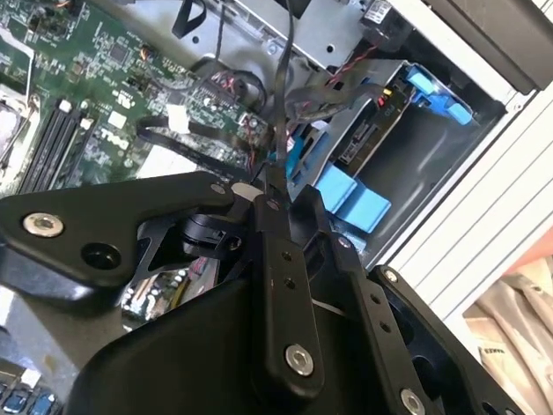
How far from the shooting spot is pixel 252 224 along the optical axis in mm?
108

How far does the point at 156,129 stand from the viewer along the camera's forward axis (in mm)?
205

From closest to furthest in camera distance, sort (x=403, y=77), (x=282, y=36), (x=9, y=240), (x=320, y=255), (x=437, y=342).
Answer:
(x=9, y=240) < (x=437, y=342) < (x=320, y=255) < (x=403, y=77) < (x=282, y=36)

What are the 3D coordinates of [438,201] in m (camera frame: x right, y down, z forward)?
(0.104, -0.004, 0.222)

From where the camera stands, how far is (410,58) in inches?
8.19

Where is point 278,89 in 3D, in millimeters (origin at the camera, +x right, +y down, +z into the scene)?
(2, -83, 244)

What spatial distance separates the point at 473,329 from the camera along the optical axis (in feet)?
2.03

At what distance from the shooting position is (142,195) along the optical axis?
0.09m

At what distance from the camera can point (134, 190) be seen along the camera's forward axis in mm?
89

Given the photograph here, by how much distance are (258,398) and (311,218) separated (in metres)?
0.08

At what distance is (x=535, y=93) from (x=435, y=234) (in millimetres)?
260

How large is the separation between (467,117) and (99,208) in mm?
208

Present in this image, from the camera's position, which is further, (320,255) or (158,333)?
(320,255)

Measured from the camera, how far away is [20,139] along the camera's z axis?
0.32 metres

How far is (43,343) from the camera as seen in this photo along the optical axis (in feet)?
0.20

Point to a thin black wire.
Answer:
[283, 85]

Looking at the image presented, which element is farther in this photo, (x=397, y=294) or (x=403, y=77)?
(x=403, y=77)

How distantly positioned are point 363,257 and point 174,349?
0.21m
